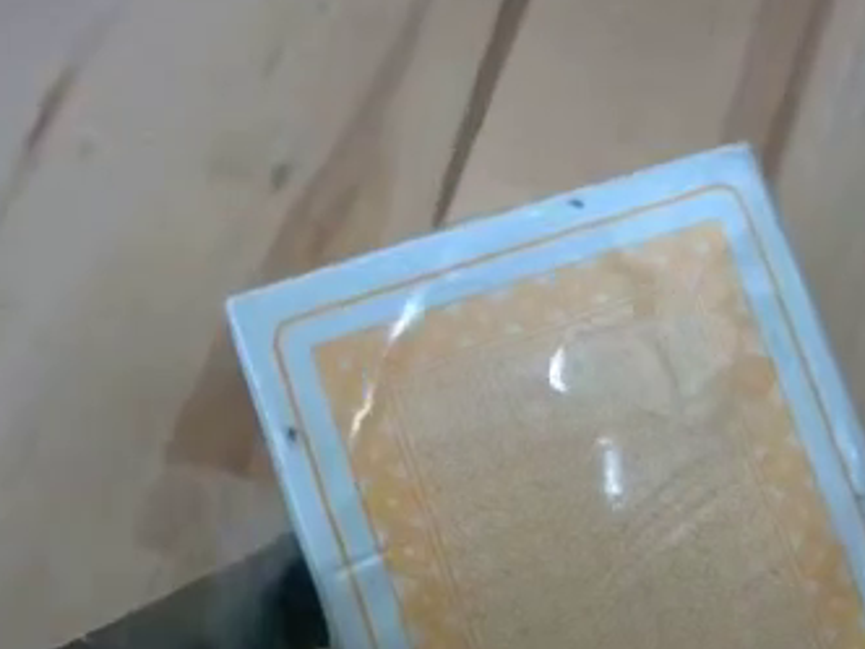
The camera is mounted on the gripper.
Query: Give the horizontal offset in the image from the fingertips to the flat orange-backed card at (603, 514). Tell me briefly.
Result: Looks like 0.005m to the left.
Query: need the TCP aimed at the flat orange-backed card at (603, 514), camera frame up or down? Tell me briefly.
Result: Up, in the image.
